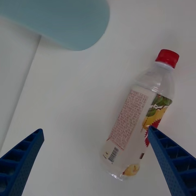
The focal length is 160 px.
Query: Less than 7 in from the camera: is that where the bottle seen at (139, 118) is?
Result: No
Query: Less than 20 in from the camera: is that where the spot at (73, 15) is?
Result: Yes
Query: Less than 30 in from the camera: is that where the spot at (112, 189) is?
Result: Yes
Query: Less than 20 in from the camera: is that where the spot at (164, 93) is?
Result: Yes
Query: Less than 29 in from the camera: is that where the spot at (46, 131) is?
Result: Yes
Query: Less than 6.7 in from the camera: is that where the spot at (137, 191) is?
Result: No
